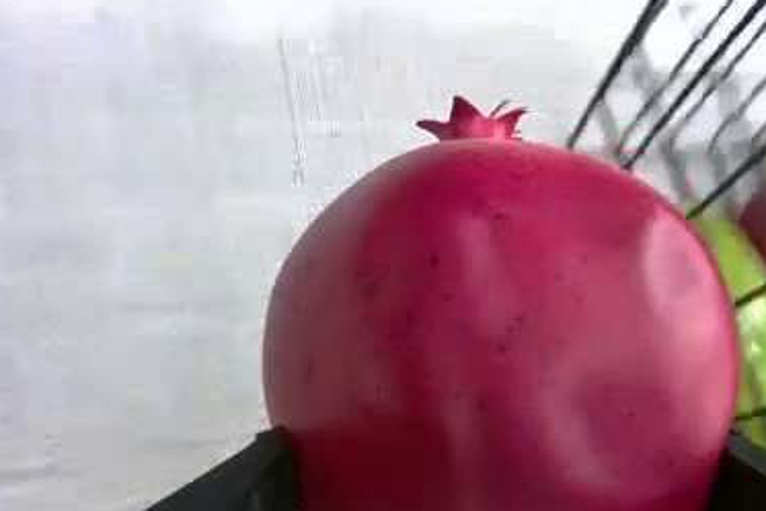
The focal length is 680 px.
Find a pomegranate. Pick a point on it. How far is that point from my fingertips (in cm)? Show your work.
Where the fingertips would meet: at (518, 472), depth ≈ 10.9 cm
Pomegranate: at (498, 390), depth ≈ 8.1 cm
Forward = object depth − fingertip depth = 8.1 − 10.9 = -2.8 cm
Right of the fingertips ≈ -0.5 cm
Down from the fingertips ≈ -1.5 cm
Straight-line distance = √(forward² + right² + down²) = √((-2.8)² + (-0.5)² + (-1.5)²) = 3.2 cm
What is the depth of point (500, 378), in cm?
8.1
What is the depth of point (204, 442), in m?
0.183
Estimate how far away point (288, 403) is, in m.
0.095
